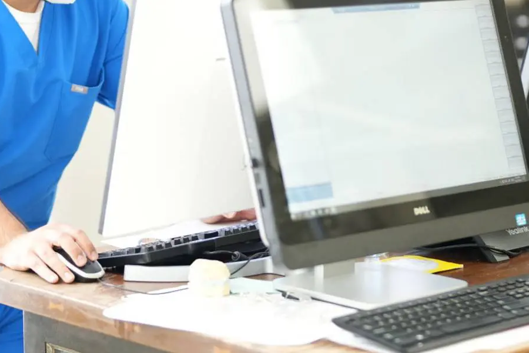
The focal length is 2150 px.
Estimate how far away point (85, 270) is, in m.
3.250
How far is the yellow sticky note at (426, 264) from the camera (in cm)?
333.3
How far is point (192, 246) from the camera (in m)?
3.315
